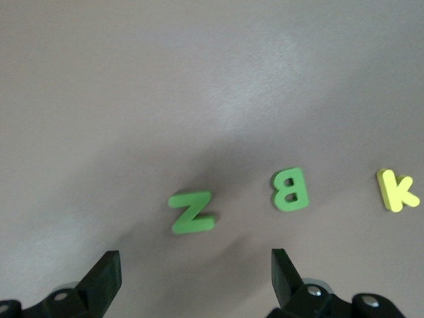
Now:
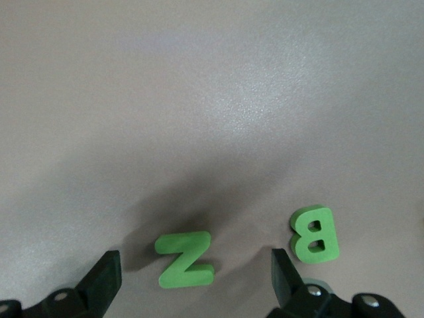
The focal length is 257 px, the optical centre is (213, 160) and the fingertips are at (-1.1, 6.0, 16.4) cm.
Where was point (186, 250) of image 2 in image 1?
[193, 203]
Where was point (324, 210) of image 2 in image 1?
[296, 169]
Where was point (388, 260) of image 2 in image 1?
[347, 207]
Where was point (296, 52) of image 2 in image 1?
[270, 49]
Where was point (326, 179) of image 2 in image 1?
[298, 147]
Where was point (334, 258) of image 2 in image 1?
[305, 206]
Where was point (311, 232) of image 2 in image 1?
[286, 187]
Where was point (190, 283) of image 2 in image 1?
[196, 229]
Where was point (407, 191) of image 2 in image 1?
[361, 154]
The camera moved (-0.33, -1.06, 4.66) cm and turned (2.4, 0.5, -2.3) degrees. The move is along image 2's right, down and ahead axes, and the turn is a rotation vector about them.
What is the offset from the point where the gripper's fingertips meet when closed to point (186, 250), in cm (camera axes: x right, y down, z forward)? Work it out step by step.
Match in image 1: (193, 203)
Lens distortion: small
Without the rotation = (193, 203) rotated by (-2.4, -0.5, 2.3) degrees = (189, 213)
Disparity in y = 213 − 250 = -37 px
Pixels from centre = 213 − 160 = 53 px
Depth = (focal length × move down − pixels from centre × move ahead) ÷ disparity = (257 × (-1.06) − 53 × 4.66) ÷ (-37) = (-272.42 − 246.98) ÷ (-37) = -519.4 ÷ (-37) = 14.0 cm
Right of the camera = (x − centre x) × depth ÷ focal length = (186 − 213) × 14.0 ÷ 257 = -1.5 cm
Down from the camera = (y − centre y) × depth ÷ focal length = (250 − 160) × 14.0 ÷ 257 = 4.9 cm
From the fingertips = (right, down, depth) − fingertips = (-1.5, 4.9, 14.0) − (-1.1, 6.0, 16.4) = (-0.4, -1.1, -2.4) cm
Between the fingers? maybe
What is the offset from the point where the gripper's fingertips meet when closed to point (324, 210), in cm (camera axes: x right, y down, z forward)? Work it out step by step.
Match in image 1: (296, 169)
Lens distortion: small
Without the rotation = (296, 169) rotated by (-2.4, -0.5, 2.3) degrees = (293, 183)
Disparity in x = 293 − 324 = -31 px
Pixels from centre = 293 − 213 = 80 px
Depth = (focal length × move right − pixels from centre × move ahead) ÷ disparity = (257 × (-0.33) − 80 × 4.66) ÷ (-31) = (-84.81 − 372.8) ÷ (-31) = -457.61 ÷ (-31) = 14.8 cm
Right of the camera = (x − centre x) × depth ÷ focal length = (324 − 213) × 14.8 ÷ 257 = 6.4 cm
Down from the camera = (y − centre y) × depth ÷ focal length = (210 − 160) × 14.8 ÷ 257 = 2.9 cm
From the fingertips = (right, down, depth) − fingertips = (6.4, 2.9, 14.8) − (-1.1, 6.0, 16.4) = (7.5, -3.1, -1.6) cm
Between the fingers? no
